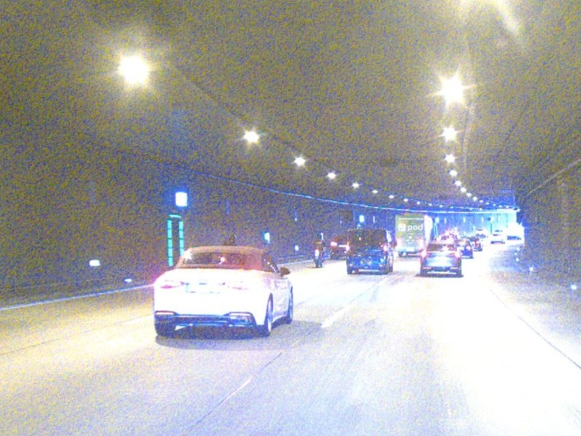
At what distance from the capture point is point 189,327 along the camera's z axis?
1561cm

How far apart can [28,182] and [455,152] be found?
2089 cm

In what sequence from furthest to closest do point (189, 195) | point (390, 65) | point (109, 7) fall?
point (189, 195), point (390, 65), point (109, 7)

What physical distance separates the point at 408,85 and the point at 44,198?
11.1 meters

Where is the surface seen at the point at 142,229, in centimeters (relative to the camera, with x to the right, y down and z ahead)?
(-542, 42, 4022)

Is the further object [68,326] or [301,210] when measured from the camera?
[301,210]

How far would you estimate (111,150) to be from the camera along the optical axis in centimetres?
3695

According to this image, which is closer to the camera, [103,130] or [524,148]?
[103,130]

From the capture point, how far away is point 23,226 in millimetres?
29202

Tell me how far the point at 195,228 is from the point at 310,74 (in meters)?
23.3

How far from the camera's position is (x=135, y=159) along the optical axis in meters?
39.1

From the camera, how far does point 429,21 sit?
2154 centimetres

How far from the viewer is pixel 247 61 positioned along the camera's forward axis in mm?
24582

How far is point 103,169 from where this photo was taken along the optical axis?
36006 mm

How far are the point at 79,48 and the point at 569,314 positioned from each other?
1207 cm

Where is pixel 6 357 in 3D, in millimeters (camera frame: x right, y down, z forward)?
(-3606, 1710, 14171)

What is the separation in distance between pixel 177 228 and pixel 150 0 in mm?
26195

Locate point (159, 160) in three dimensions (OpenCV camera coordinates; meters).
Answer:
(-5.06, -2.12, 42.44)

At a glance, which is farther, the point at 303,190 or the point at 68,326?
the point at 303,190

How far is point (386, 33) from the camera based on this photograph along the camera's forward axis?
884 inches

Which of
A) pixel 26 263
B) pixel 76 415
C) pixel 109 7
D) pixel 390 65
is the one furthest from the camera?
pixel 26 263

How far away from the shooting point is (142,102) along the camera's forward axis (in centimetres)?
2829

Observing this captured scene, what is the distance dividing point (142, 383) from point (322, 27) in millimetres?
12025
